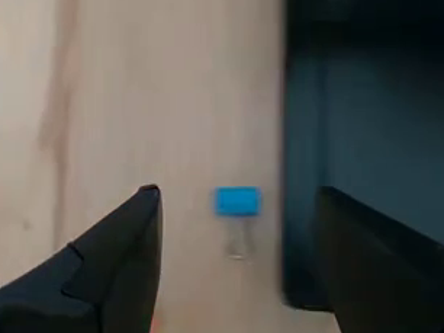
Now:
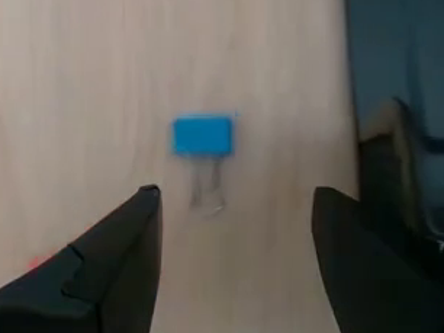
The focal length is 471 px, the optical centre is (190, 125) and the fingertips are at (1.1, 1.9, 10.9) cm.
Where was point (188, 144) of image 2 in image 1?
[227, 207]
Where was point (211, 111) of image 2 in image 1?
[239, 185]
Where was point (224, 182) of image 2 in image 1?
[251, 237]
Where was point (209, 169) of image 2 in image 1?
[241, 227]
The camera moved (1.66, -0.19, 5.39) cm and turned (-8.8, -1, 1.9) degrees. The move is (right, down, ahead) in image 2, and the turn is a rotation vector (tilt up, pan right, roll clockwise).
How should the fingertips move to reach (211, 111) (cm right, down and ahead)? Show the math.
Match in image 1: (239, 185)
Lens distortion: small
Without the rotation = (239, 185) rotated by (8.8, 1, -1.9) degrees = (248, 111)
Parallax in x = 248 - 211 = 37 px
Pixels from centre = 248 - 190 = 58 px
Depth = (focal length * move right - pixels from centre * move ahead) / parallax = (471 * 1.66 - 58 * 5.39) / 37 = (781.86 - 312.62) / 37 = 469.24 / 37 = 12.7 cm
Right of the camera = (x - centre x) * depth / focal length = (211 - 190) * 12.7 / 471 = 0.6 cm
Down from the camera = (y - centre y) * depth / focal length = (111 - 125) * 12.7 / 471 = -0.4 cm
From the fingertips = (right, down, depth) - fingertips = (0.6, -0.4, 12.7) - (1.1, 1.9, 10.9) = (-0.5, -2.3, 1.8) cm
Between the fingers? no
